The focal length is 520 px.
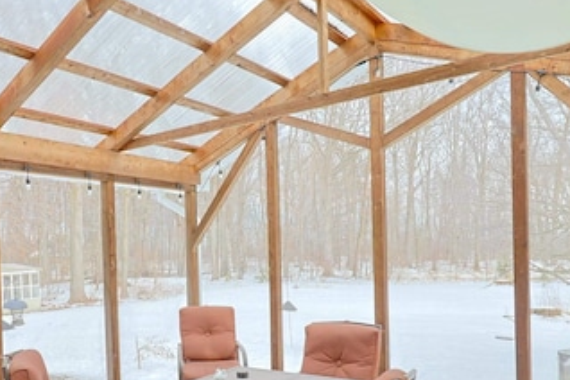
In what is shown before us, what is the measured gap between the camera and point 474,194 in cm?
484

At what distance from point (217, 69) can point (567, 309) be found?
11.2 ft

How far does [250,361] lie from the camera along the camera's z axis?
5.56m

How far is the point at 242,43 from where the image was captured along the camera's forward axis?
4.14 metres

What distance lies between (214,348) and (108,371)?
129 centimetres

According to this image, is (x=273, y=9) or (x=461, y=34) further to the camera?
(x=273, y=9)

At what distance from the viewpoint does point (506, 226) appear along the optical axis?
4.70 metres

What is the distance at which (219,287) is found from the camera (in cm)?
602

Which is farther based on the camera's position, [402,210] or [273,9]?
[402,210]

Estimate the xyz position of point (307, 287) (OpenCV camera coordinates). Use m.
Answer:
(0.21, 1.05, 5.53)

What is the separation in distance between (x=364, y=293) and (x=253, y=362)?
1.48m

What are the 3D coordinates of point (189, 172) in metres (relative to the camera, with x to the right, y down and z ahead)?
(-1.13, -0.19, 6.00)

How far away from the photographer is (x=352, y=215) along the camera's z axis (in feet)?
17.6

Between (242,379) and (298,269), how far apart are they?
2.48 meters

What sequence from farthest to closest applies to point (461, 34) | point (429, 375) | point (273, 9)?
point (429, 375)
point (273, 9)
point (461, 34)

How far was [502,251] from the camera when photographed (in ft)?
15.4

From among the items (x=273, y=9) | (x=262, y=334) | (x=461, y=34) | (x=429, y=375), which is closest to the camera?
(x=461, y=34)

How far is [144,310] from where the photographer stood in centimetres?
543

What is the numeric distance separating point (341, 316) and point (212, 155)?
2.30m

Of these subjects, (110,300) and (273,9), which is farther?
(110,300)

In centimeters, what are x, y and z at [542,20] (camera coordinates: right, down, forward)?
(106, -70, 262)

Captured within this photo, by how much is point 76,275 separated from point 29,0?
261 centimetres

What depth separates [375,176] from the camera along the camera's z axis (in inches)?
204
